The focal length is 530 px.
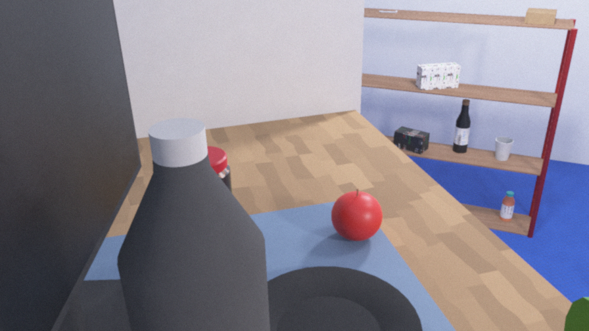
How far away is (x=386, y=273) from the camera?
0.66 m

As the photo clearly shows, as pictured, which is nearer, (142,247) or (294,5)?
(142,247)

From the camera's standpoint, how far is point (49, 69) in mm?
480

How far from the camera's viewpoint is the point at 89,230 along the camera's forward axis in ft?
1.85

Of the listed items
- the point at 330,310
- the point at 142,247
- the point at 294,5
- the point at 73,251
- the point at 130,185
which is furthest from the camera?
the point at 294,5

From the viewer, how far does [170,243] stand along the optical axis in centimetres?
28.4

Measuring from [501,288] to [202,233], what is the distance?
469 mm

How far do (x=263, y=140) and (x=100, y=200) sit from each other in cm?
46.7

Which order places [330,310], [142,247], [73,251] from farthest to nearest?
[330,310]
[73,251]
[142,247]

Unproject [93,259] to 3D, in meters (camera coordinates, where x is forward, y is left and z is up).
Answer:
(0.573, 0.217, -0.101)

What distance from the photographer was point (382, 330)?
567 millimetres

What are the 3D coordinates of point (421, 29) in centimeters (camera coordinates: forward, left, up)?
(283.1, -67.7, 72.5)

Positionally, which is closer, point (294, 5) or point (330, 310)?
point (330, 310)

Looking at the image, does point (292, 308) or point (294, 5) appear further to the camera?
point (294, 5)

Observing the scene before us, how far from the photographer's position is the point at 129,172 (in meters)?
0.71

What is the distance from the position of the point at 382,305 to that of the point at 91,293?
337 millimetres

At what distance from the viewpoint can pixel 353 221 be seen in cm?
68.7

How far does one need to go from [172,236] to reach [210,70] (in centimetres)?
79.1

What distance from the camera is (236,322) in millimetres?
304

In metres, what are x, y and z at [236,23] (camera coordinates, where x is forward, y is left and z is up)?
(1.012, 0.109, 0.270)

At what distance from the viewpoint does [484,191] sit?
257.0cm

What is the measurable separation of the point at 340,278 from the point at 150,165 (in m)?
0.46

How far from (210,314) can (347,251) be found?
16.86 inches
